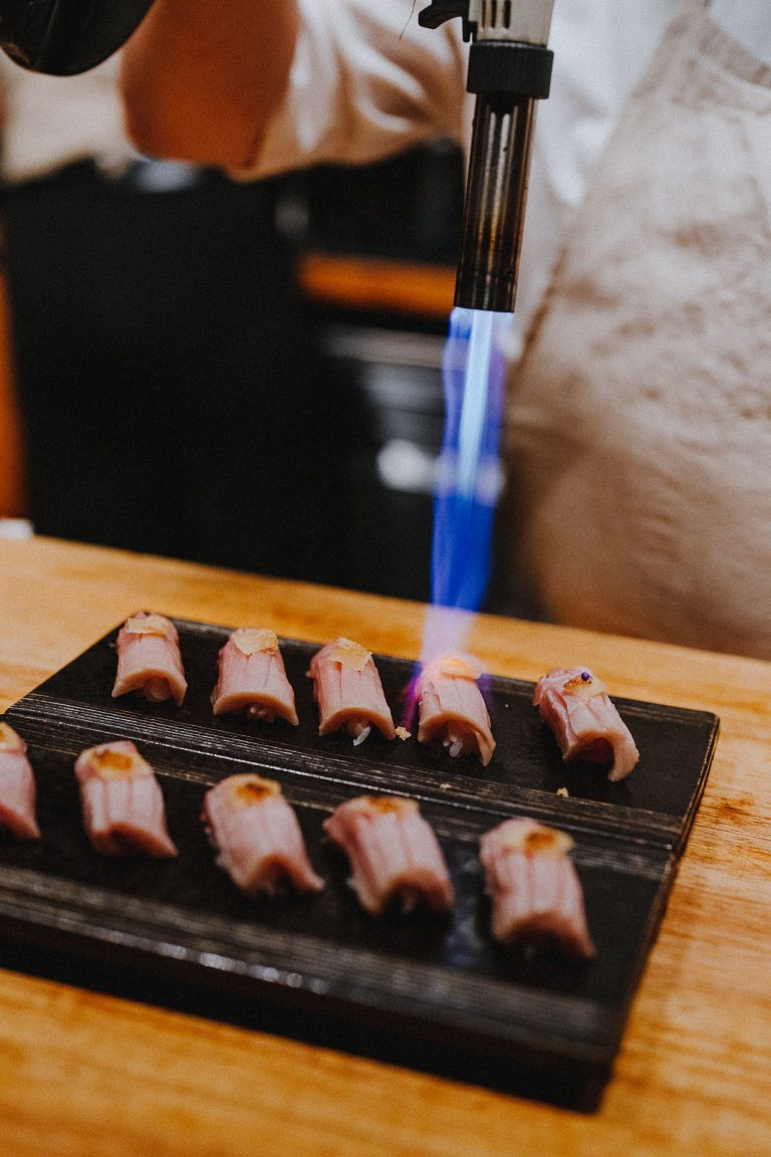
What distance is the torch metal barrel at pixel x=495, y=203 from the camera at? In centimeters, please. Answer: 53.2 cm
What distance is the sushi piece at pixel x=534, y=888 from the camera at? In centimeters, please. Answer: 51.5 cm
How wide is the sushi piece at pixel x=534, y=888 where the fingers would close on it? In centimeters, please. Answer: 3.0 cm
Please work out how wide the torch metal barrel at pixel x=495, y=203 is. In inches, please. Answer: 0.8 in
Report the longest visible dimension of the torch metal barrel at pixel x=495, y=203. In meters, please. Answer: 0.072 m
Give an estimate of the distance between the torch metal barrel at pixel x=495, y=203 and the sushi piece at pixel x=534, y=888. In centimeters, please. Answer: 22.6 cm
